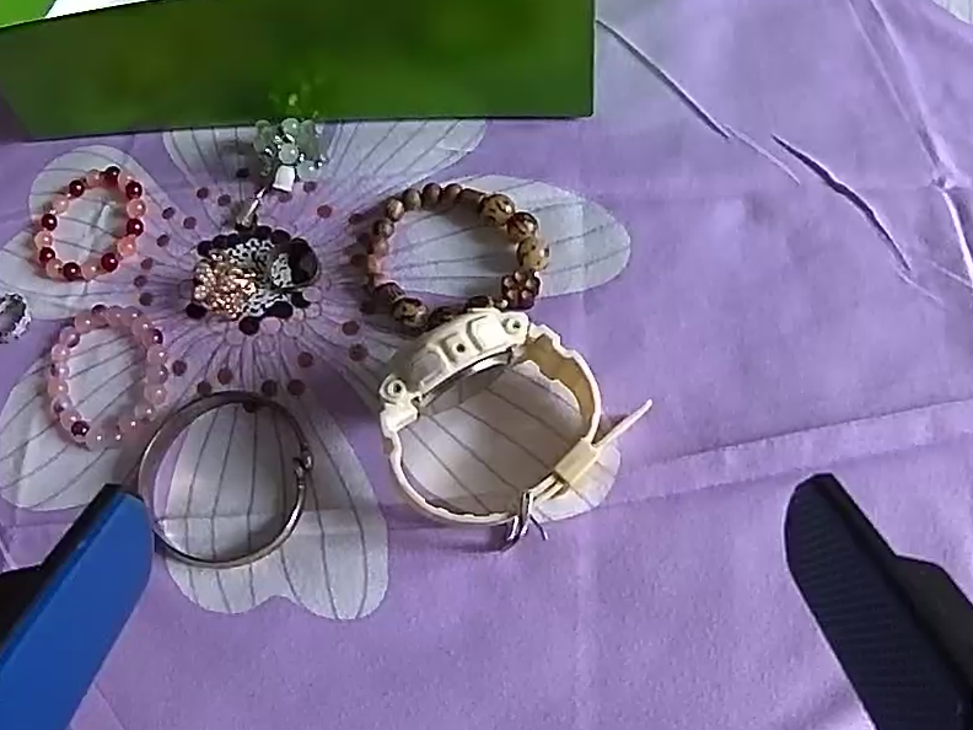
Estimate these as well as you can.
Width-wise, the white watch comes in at 2.5 inches.
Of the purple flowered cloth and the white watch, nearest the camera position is the white watch.
